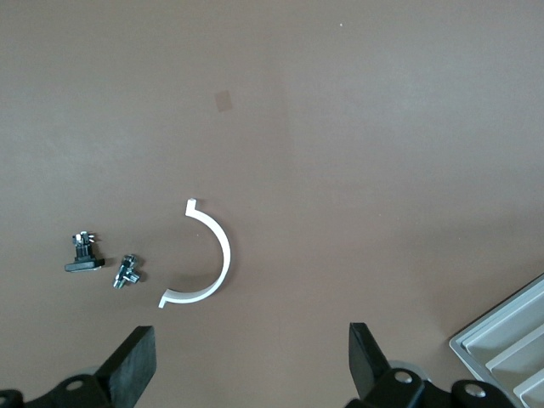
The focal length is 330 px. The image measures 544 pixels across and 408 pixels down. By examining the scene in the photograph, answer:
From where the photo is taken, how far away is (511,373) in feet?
1.571

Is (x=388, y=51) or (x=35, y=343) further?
(x=35, y=343)

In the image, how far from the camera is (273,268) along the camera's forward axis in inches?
22.21

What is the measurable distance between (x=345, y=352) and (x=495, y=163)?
0.407 metres

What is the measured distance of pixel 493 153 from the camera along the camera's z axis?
0.526 meters

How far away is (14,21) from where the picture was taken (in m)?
0.511

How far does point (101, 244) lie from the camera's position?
1.851ft

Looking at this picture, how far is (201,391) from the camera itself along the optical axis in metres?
0.603

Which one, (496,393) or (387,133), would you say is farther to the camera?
(387,133)

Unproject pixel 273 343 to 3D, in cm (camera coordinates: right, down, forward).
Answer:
(-0.2, 24.3, 58.5)

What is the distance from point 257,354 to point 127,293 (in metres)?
0.256

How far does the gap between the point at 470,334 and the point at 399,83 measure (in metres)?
0.436

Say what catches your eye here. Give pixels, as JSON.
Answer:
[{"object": "white half ring", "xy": [226, 255]}]

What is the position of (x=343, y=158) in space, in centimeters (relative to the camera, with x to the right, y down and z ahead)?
(11.2, -8.0, 53.3)

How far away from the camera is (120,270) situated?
1.815 feet

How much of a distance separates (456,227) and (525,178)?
13.2cm

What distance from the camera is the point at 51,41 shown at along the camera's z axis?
514 mm
